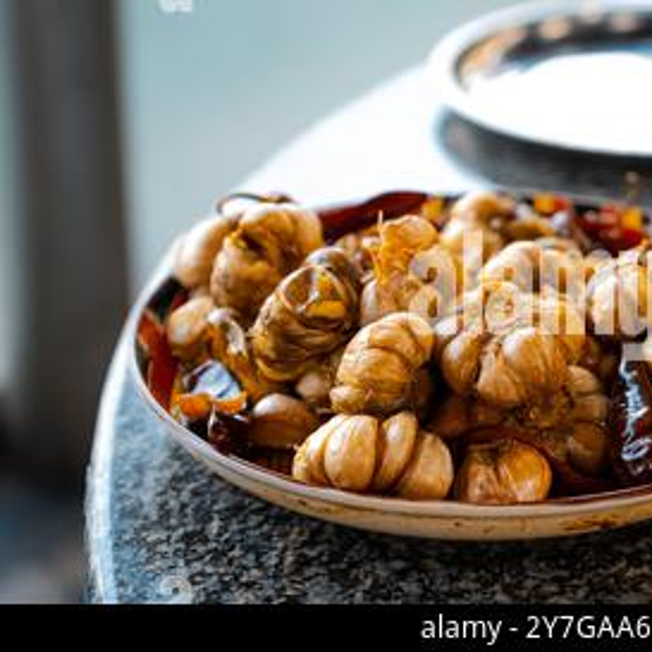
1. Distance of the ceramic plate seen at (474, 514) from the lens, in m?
0.646 m
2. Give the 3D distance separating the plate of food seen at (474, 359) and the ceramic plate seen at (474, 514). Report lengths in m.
0.055 m
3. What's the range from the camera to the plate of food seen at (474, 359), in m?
0.668 m
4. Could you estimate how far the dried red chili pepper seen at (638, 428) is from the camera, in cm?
66.9 cm
